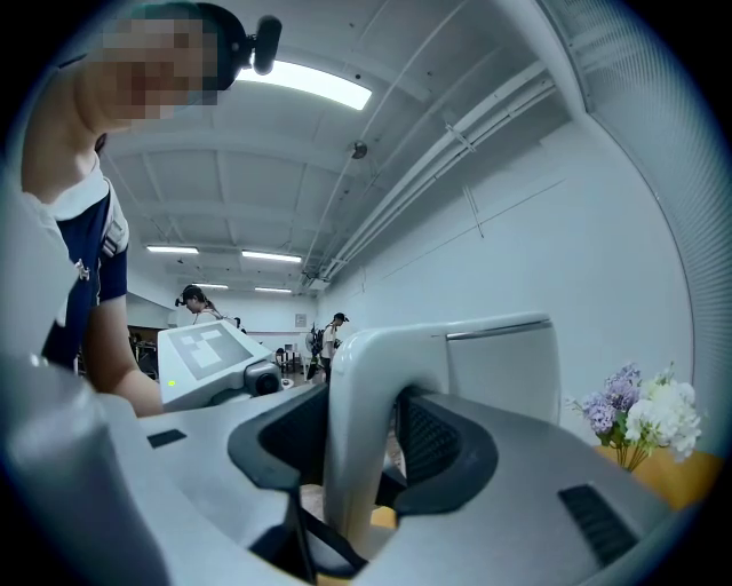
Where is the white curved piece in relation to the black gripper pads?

The white curved piece is between the two black gripper pads.

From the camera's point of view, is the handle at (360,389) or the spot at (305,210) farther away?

Of the two, the spot at (305,210) and the handle at (360,389), the farther is the spot at (305,210).

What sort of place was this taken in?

A large indoor room with white walls

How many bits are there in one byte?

Eight bits

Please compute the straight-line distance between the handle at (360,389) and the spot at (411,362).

distance from the handle at (360,389) to the spot at (411,362) is roughly 0.03 meters

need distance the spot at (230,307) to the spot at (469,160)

distance from the spot at (230,307) to the spot at (469,160) is roughly 6.25 meters

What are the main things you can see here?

People, flowers, ceiling lights, a gripper, a white curved object

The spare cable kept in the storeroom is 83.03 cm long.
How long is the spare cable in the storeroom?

The spare cable in the storeroom is 83.03 cm long.

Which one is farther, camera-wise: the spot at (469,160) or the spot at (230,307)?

Of the spot at (469,160) and the spot at (230,307), the one with the larger depth is the spot at (230,307).

